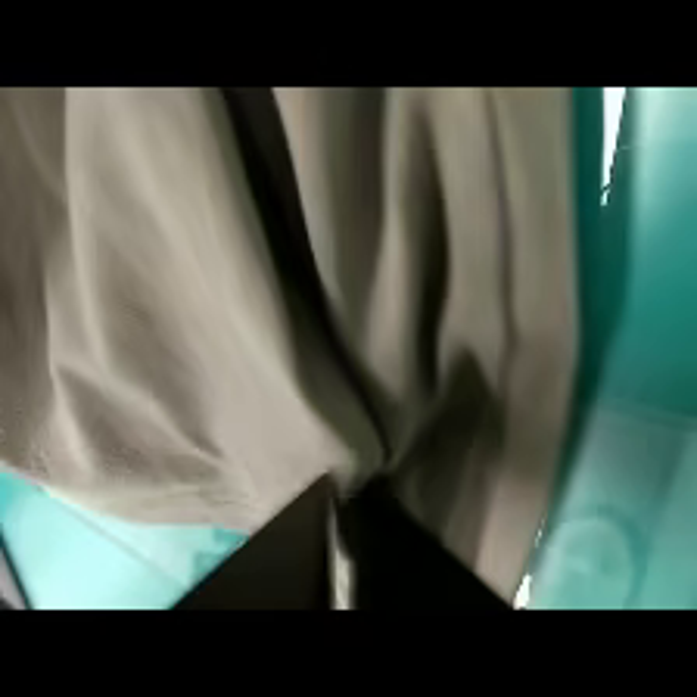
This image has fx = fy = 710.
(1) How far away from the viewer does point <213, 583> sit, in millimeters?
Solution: 111 millimetres
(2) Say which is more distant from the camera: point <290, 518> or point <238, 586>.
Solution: point <290, 518>
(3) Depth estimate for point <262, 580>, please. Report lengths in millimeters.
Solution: 112 millimetres
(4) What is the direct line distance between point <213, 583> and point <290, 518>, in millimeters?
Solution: 31 millimetres
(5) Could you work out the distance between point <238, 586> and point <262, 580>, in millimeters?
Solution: 4 millimetres
